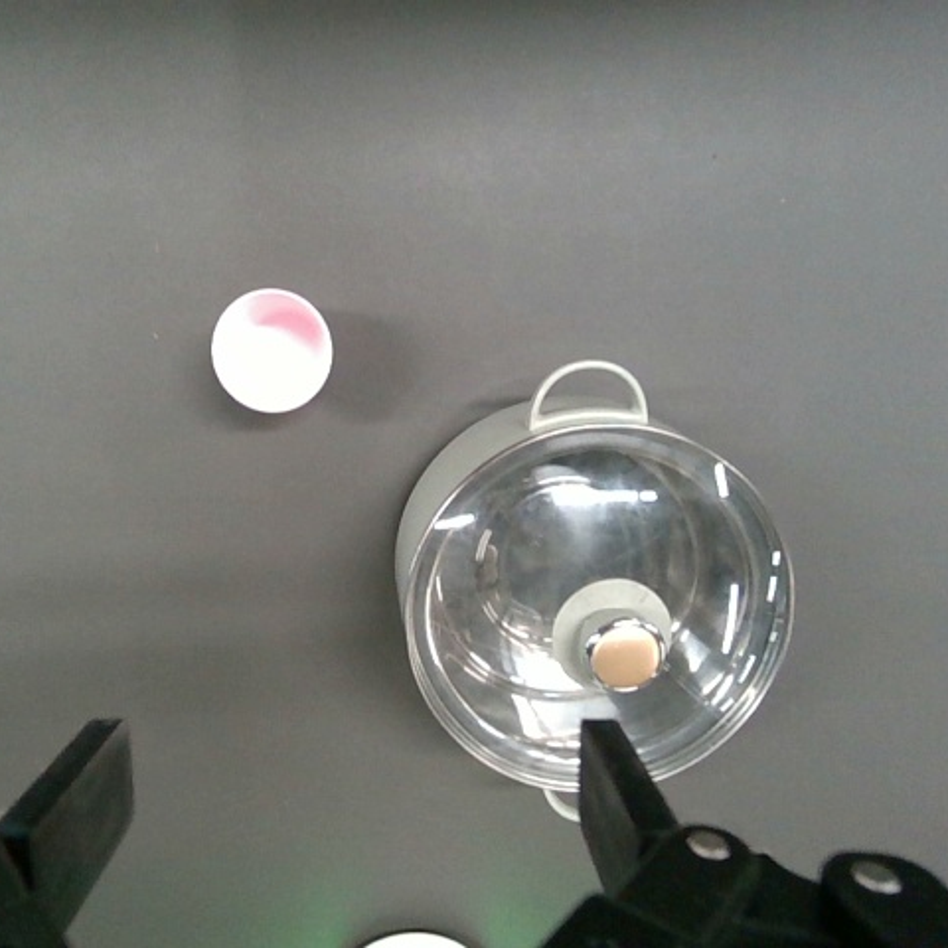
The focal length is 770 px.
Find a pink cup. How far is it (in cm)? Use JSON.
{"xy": [273, 352], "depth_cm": 53.3}
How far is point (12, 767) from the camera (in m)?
0.628
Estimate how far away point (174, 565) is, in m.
0.596
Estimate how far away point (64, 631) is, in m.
0.605
